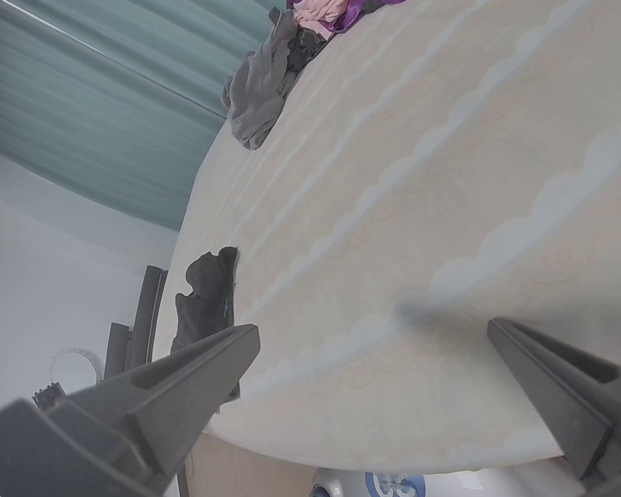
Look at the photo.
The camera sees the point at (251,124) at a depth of 16 in.
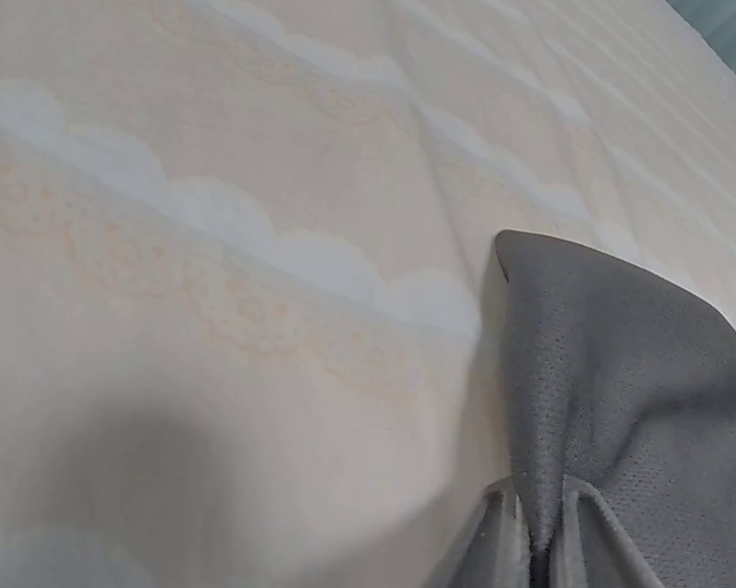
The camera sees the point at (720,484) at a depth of 5 in.
